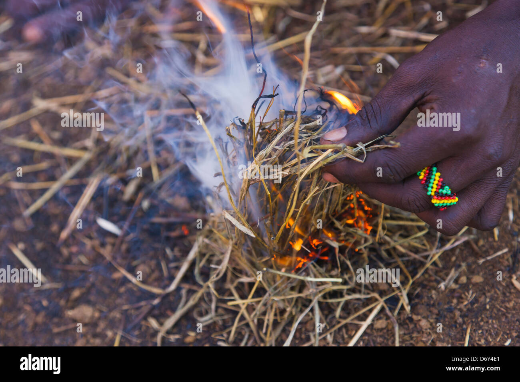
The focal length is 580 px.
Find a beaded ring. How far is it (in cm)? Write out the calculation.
Position in the image: (437, 188)
Endpoints: (423, 168), (449, 205)
Apparent span = √((449 - 423)² + (205 - 168)²) = 45 px
Real span ≈ 2.1 cm
Depth = focal length · real span / apparent span = 580 · 2.1 / 45 = 27.1 cm
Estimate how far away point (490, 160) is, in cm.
26.5
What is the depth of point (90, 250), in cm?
36.9
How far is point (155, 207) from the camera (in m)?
0.380
